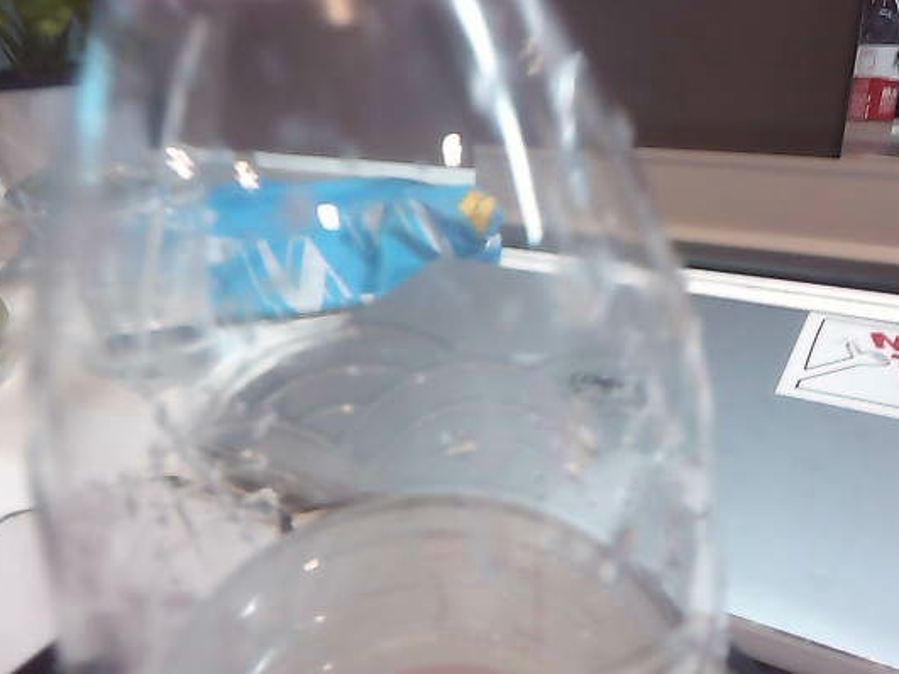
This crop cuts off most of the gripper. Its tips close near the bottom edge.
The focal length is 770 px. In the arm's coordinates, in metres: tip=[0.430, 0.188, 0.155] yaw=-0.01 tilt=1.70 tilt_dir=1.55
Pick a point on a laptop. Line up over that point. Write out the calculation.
Laptop: at (869, 503)
Where the gripper would land: below the image
Gap right in the image ~ 0.142 m
Gap up in the image ~ 0.150 m
Image right, in the arm's axes = (cos(yaw), sin(yaw)) = (cos(-0.01), sin(-0.01)) = (1.000, -0.010)
Image up, in the arm's axes = (-sin(yaw), cos(yaw)) = (0.010, 1.000)
Move = gap right * image right + gap up * image up = 0.142 * (1.000, -0.010) + 0.150 * (0.010, 1.000) = (0.143, 0.149) m
Target = tip + move = (0.430, 0.188) + (0.143, 0.149) = (0.573, 0.337) m
Length of the move = sqrt(0.143**2 + 0.149**2) = 0.207 m
Lined up to begin with (within 0.02 m)? 0.207 >= 0.02, so no
